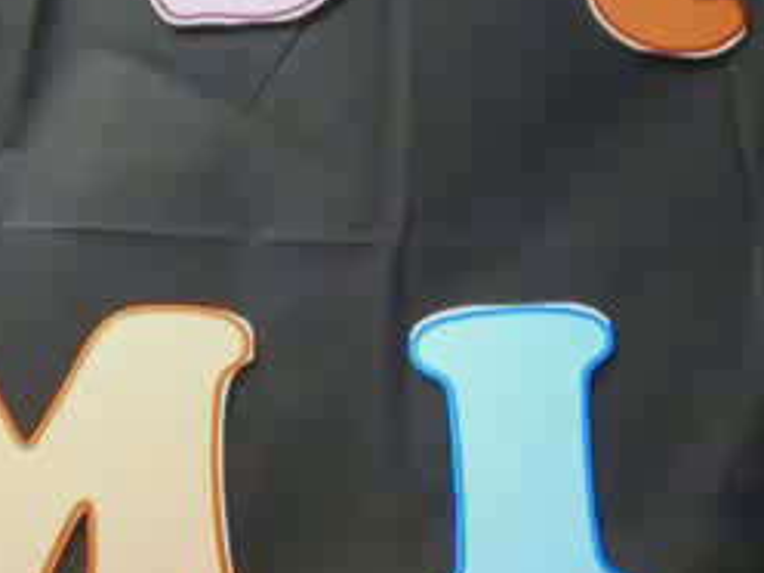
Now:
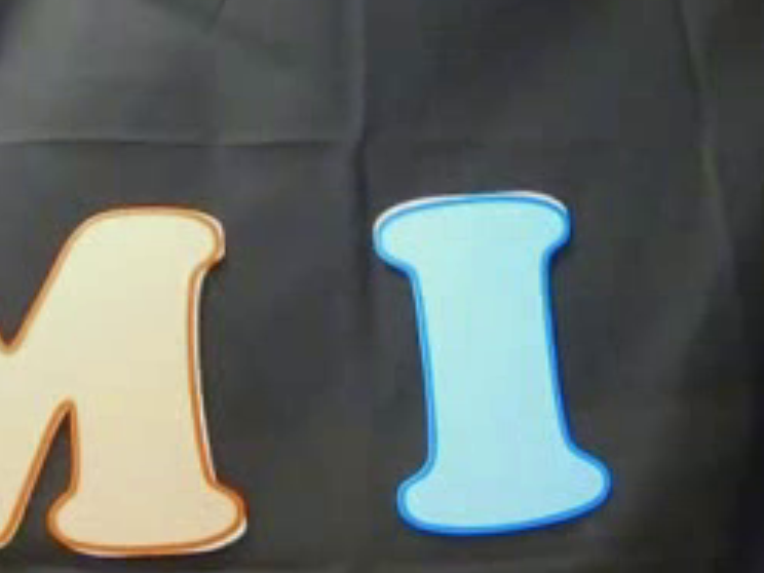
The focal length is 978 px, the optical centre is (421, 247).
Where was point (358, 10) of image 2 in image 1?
[402, 102]
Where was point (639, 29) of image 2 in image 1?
[690, 130]
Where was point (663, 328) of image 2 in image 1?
[704, 447]
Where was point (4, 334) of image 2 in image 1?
[22, 427]
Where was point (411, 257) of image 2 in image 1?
[447, 367]
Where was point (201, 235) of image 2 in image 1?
[230, 335]
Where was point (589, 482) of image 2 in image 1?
out of view
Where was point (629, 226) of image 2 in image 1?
[674, 341]
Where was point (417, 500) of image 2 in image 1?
out of view
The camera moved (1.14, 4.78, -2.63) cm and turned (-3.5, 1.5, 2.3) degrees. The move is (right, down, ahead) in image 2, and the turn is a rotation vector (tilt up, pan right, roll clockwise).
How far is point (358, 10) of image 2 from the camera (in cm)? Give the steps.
Match in image 1: (402, 102)
Lens distortion: too large to triangulate
Depth ≈ 83.2 cm
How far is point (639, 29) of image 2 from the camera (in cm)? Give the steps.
Match in image 1: (690, 130)
Lens distortion: too large to triangulate
Depth ≈ 86.9 cm
